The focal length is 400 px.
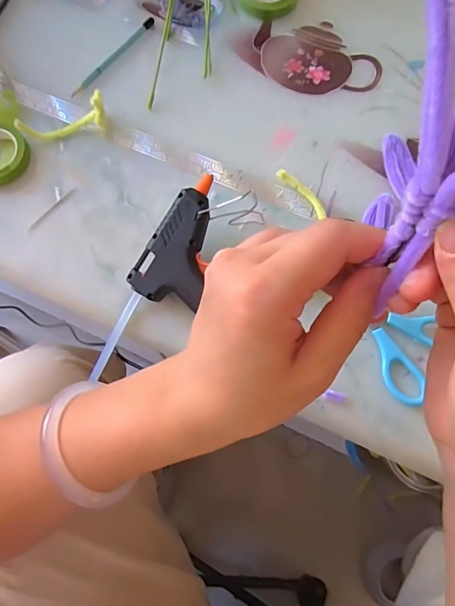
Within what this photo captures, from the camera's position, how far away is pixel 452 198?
13.0 centimetres

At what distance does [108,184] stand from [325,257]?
0.291 m

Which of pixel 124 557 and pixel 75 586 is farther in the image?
pixel 124 557

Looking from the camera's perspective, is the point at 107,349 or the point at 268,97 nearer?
the point at 107,349

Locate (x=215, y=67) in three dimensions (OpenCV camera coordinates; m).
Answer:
(-0.012, -0.248, 0.420)

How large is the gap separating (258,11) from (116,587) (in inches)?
23.50

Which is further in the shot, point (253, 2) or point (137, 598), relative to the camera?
point (253, 2)

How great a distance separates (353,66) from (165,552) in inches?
21.21

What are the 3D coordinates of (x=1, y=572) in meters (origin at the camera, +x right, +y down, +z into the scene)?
(-0.165, 0.197, 0.293)

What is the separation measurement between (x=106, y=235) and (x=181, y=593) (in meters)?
0.361

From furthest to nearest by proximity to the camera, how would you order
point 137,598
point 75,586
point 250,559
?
1. point 250,559
2. point 137,598
3. point 75,586

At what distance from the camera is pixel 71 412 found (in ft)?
0.711

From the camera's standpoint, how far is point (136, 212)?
37.4 centimetres

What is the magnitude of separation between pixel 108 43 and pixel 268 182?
24.3 cm

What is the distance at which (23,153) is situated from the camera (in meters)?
0.383

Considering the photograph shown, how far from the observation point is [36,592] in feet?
1.009

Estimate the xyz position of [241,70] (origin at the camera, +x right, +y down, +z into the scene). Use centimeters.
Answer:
(1.5, -24.6, 42.3)

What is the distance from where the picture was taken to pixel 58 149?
1.286 feet

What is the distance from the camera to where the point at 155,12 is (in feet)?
1.479

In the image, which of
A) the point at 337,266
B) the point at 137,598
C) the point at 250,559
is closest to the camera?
the point at 337,266

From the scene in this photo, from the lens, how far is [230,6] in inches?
17.59

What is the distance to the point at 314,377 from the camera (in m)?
0.167

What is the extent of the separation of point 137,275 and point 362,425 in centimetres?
21.8
